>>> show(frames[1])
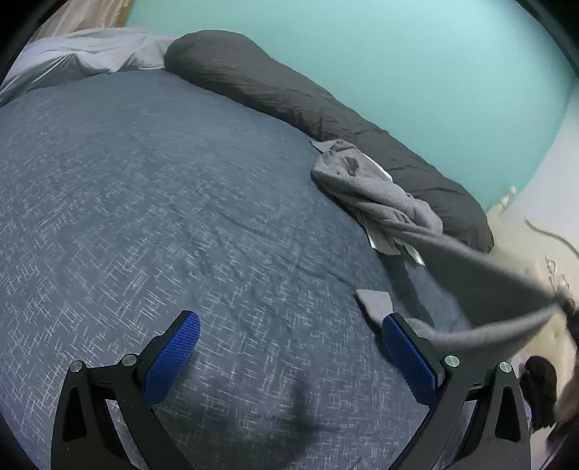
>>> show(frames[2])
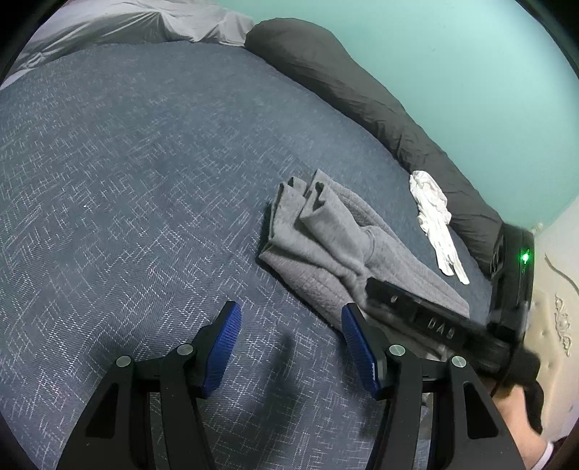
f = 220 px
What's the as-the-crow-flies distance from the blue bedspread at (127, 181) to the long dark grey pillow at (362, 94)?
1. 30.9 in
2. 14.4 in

1.

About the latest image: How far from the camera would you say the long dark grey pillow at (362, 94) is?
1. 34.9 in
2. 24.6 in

2.

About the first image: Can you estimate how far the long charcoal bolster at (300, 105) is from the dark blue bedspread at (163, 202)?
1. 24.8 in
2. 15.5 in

1.

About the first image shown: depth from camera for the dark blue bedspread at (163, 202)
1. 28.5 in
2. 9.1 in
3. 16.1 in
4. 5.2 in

2.

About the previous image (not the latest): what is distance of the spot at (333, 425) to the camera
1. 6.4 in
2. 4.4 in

1.

